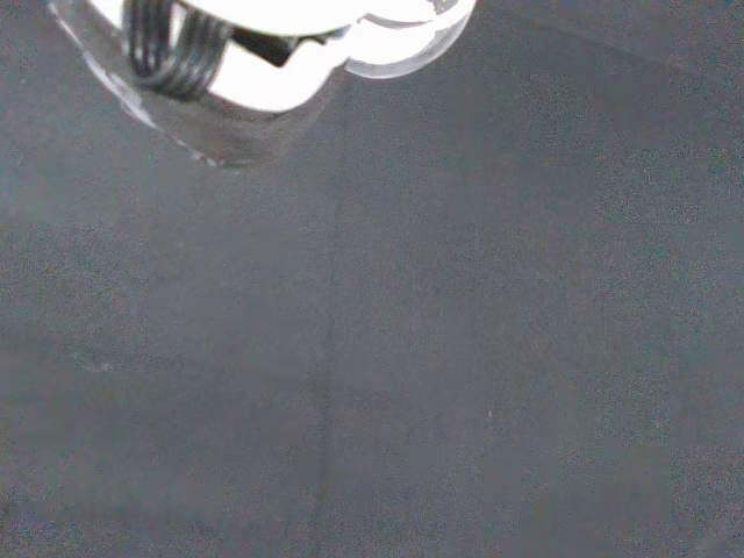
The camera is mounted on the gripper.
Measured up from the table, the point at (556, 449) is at 0 millimeters.
